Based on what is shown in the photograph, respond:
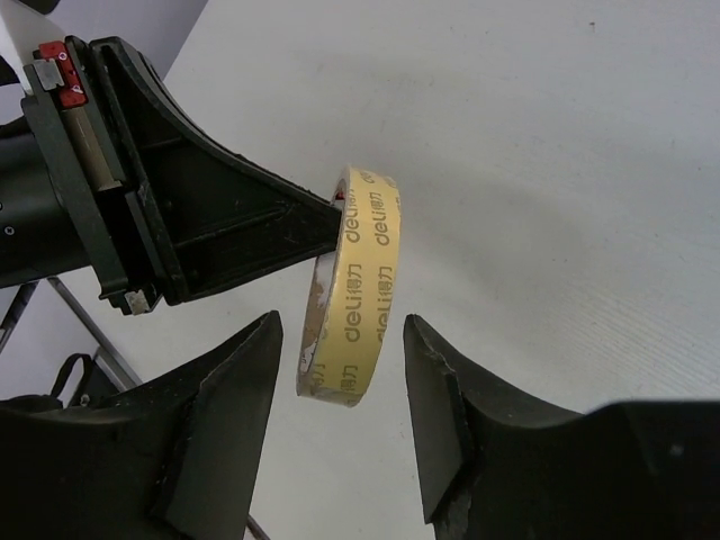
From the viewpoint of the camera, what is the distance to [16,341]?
650mm

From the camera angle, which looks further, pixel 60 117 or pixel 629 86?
pixel 629 86

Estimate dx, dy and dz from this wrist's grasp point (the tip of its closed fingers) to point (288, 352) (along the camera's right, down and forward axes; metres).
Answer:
(-0.064, 0.058, 0.283)

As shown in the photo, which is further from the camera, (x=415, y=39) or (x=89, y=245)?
(x=415, y=39)

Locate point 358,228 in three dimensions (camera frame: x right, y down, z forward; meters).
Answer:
(-0.001, -0.014, 0.133)

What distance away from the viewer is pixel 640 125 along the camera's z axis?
0.332 meters

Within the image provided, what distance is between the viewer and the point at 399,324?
0.386m

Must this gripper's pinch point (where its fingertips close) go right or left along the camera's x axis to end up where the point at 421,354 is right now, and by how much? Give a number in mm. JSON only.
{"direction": "right", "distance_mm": 22}

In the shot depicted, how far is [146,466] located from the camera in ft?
0.186

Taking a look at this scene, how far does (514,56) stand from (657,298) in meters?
0.238

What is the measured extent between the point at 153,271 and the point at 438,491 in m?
0.139

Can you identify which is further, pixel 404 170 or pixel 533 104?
pixel 404 170

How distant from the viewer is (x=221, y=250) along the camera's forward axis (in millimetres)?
187

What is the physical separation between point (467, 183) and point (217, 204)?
10.17 inches

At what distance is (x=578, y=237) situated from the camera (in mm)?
336

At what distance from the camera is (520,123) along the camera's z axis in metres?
0.375

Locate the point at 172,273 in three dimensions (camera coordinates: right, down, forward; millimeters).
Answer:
(-74, -1, 173)

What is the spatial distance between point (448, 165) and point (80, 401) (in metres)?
0.518

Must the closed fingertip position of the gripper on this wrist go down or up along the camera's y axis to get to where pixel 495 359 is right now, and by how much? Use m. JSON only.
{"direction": "down", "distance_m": 0.048}

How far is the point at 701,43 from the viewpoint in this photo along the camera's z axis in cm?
32.5

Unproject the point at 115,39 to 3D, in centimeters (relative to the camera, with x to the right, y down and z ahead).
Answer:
(-8.5, -8.2, 15.2)

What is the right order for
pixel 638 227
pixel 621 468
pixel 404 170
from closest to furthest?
pixel 621 468, pixel 638 227, pixel 404 170

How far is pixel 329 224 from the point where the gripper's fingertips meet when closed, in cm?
6.4

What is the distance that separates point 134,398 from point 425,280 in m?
0.321

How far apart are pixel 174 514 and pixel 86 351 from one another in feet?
1.978

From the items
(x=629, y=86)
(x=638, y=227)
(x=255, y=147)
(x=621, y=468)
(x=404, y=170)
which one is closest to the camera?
(x=621, y=468)

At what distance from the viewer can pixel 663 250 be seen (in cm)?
30.9
